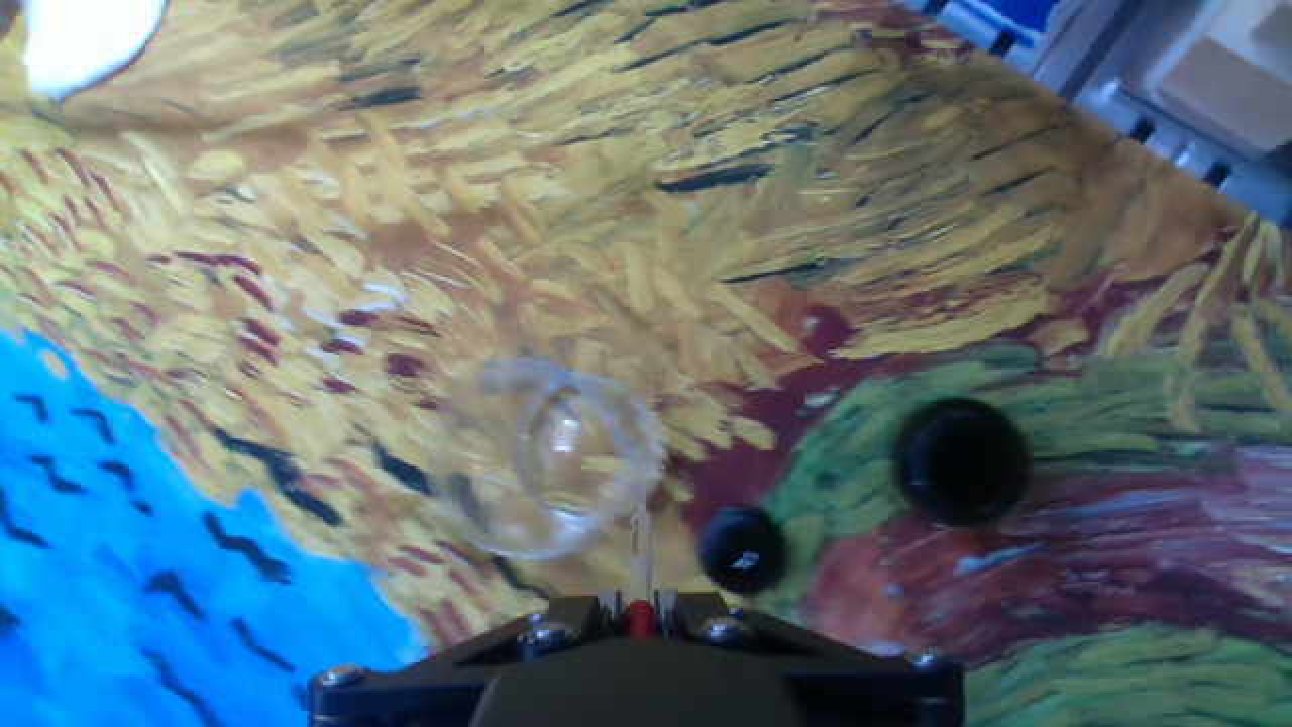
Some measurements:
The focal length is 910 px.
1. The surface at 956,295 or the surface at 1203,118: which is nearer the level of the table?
The surface at 956,295 is lower.
